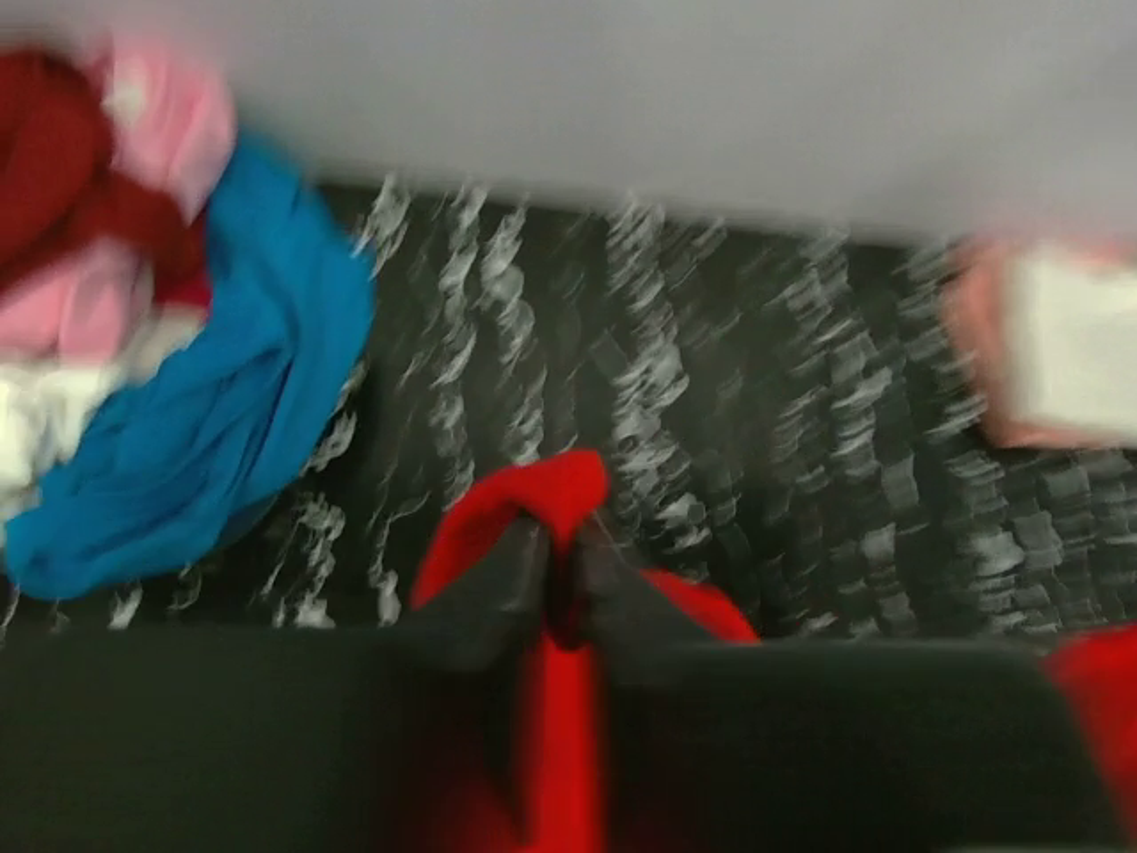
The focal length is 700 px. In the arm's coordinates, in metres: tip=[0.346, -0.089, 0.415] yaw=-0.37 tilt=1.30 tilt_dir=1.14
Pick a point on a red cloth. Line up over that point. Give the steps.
Red cloth: pixel (64, 199)
Spot straight below the gripper: (436, 682)
Offset right in the picture ≈ -0.219 m
Offset up in the picture ≈ 0.203 m
Picture right, in the arm's axes = (cos(yaw), sin(yaw)) = (cos(-0.37), sin(-0.37)) = (0.932, -0.362)
Picture up, in the arm's axes = (-sin(yaw), cos(yaw)) = (0.362, 0.932)
Move = offset right · picture right + offset up · picture up = -0.219 · (0.932, -0.362) + 0.203 · (0.362, 0.932) = (-0.131, 0.268) m
Goal = tip + move = (0.346, -0.089) + (-0.131, 0.268) = (0.215, 0.179) m
Distance to move = √((-0.131)² + 0.268²) = 0.298 m
Lined up before the move (within 0.02 m)? 0.298 ≥ 0.02, so no
